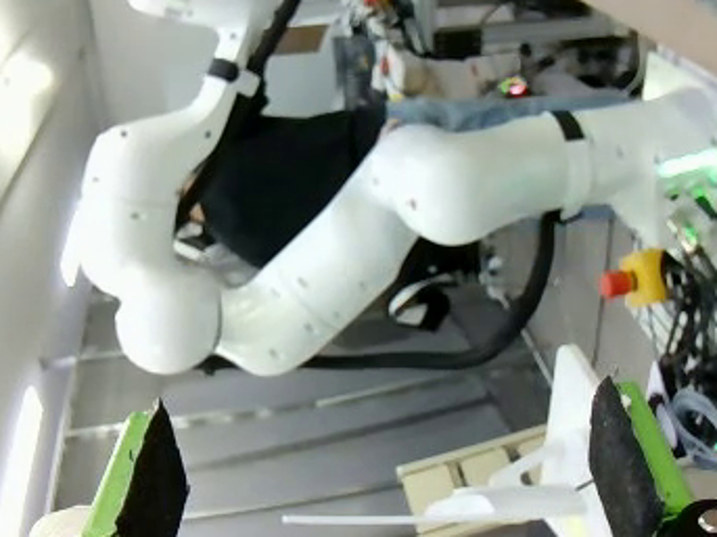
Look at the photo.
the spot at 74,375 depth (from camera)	3.80 m
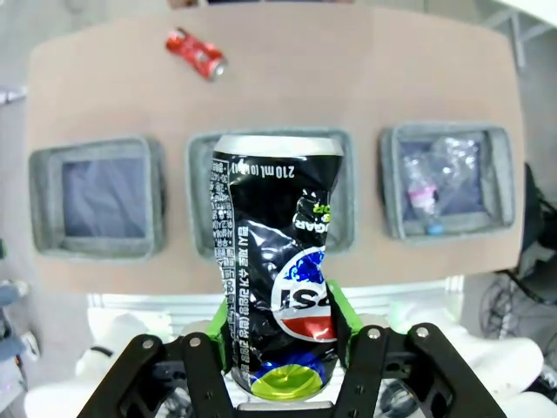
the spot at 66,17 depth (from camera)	1.33 m
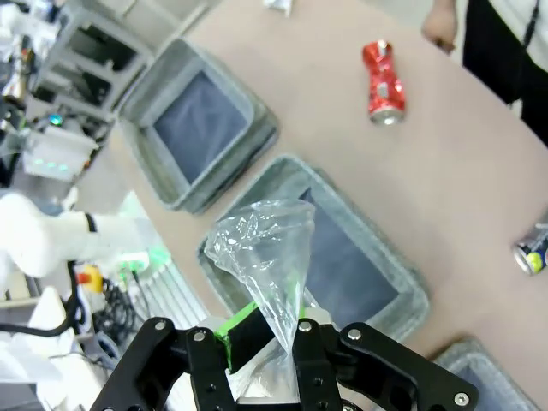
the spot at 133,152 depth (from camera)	0.53 m
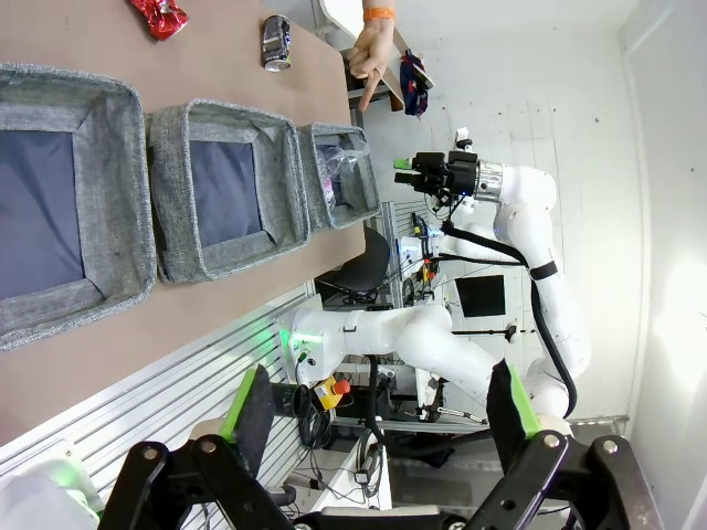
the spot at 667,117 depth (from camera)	2.11 m
